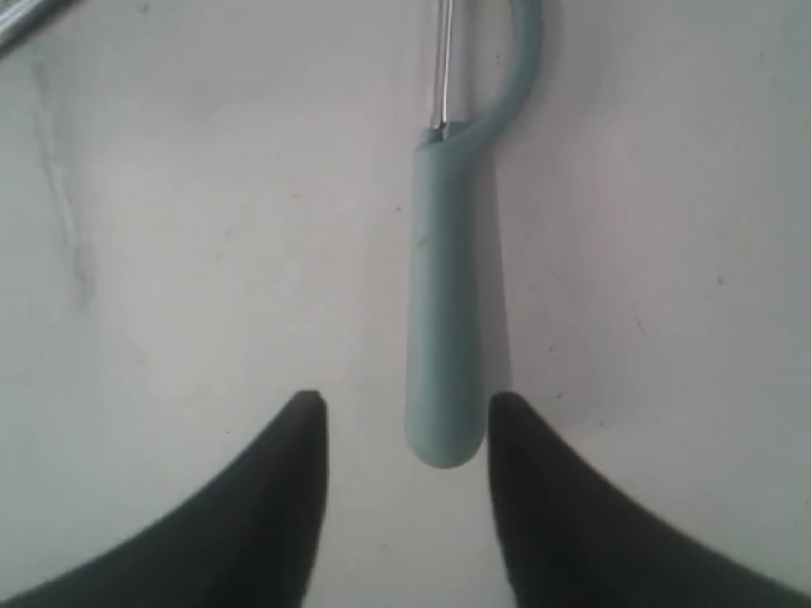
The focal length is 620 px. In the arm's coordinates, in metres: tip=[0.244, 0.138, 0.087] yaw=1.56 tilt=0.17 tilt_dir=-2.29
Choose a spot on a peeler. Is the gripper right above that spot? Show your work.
Peeler: pixel (446, 399)
Going straight down, the gripper lands at: (427, 335)
Error right in the picture: about 0.006 m
Error up in the picture: about -0.018 m
Picture right, in the arm's axes = (cos(yaw), sin(yaw)) = (cos(1.56), sin(1.56)) = (0.011, 1.000)
Picture up, in the arm's axes = (-sin(yaw), cos(yaw)) = (-1.000, 0.011)
Move = error right * picture right + error up * picture up = 0.006 * (0.011, 1.000) + (-0.018) * (-1.000, 0.011) = (0.018, 0.006) m
Goal = tip + move = (0.244, 0.138) + (0.018, 0.006) = (0.262, 0.144) m
Length of the move = sqrt(0.018^2 + 0.006^2) = 0.019 m
Lined up (within 0.02 m)? 0.019 < 0.02, so yes
